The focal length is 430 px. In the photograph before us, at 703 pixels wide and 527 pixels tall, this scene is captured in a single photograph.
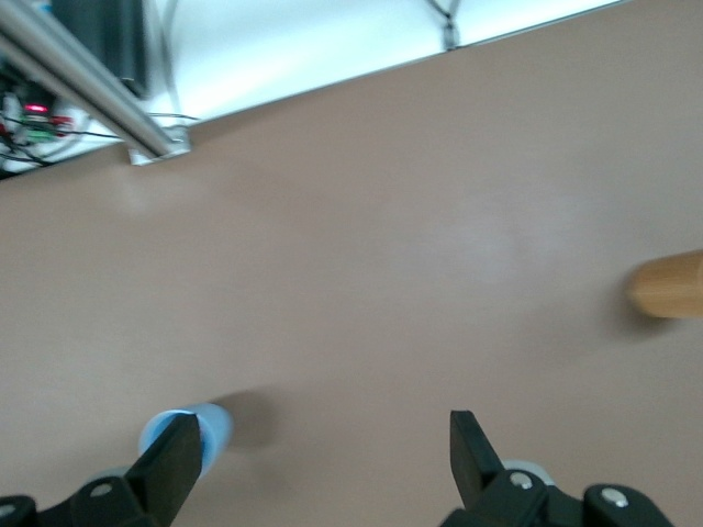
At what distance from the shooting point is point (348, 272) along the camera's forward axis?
1.948 feet

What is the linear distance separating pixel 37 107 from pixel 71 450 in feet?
1.63

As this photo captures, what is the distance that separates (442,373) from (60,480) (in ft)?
1.76

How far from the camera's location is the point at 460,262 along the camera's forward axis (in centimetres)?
59.1

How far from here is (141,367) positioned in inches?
23.11

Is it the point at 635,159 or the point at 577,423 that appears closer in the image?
the point at 577,423

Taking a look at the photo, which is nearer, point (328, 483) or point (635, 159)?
point (328, 483)

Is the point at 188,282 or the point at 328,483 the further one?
the point at 188,282

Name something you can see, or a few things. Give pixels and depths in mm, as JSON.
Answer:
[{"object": "orange-brown cup", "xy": [668, 284], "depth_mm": 513}, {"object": "blue cup", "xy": [216, 429], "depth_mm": 499}]

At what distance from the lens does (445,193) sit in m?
0.60

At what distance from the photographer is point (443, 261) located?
59.1 centimetres

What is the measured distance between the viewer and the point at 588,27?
2.045 feet

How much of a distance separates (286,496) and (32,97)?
677mm

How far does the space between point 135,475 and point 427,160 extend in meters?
0.56

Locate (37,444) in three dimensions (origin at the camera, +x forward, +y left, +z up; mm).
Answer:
(580, 436, -247)

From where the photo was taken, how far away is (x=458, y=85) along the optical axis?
2.034ft

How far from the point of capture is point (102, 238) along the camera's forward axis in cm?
61.0

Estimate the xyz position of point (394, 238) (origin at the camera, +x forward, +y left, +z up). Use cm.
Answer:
(59.7, -5.7, 3.7)
